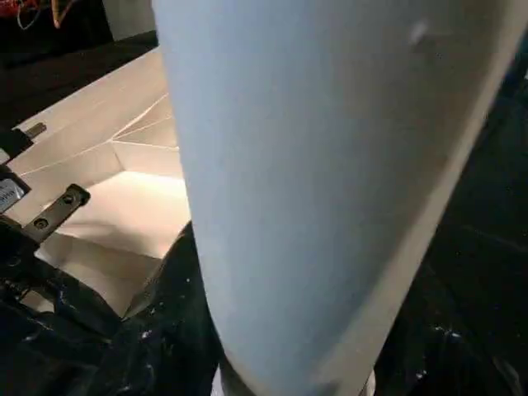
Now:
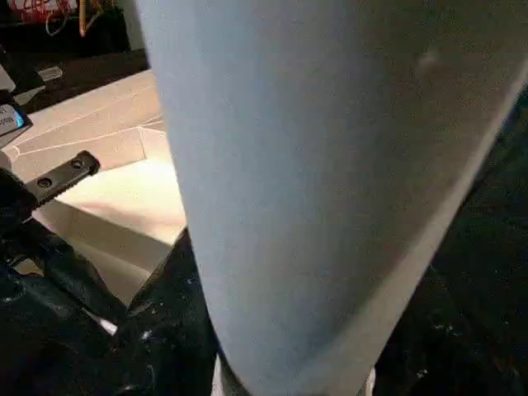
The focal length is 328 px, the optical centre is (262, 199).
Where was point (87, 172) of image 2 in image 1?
[79, 204]
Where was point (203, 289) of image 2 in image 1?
on the gripper
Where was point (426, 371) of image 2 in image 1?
on the gripper
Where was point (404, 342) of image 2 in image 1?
on the gripper
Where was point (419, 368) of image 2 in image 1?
on the gripper
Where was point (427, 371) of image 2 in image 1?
on the gripper
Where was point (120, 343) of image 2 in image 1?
on the gripper
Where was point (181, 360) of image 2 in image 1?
on the gripper
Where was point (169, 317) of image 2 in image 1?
on the gripper
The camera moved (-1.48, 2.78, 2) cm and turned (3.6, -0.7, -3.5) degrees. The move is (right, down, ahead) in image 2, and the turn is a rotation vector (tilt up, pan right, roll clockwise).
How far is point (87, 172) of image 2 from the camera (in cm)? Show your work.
In image 1: (79, 204)
Lens distortion: small
Without the rotation = (79, 204) rotated by (-3.6, 0.7, 3.5) degrees = (83, 214)
Disparity in y = 214 - 172 = 42 px
Pixels from centre = 214 - 199 = 15 px
Depth = (focal length × move down - pixels from centre × move ahead) / disparity = (328 × 2.78 - 15 × 2) / 42 = (911.84 - 30) / 42 = 881.84 / 42 = 21.0 cm
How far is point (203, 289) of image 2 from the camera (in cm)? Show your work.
In image 1: it moves with the camera, so can't triangulate
Depth ≈ 7.2 cm
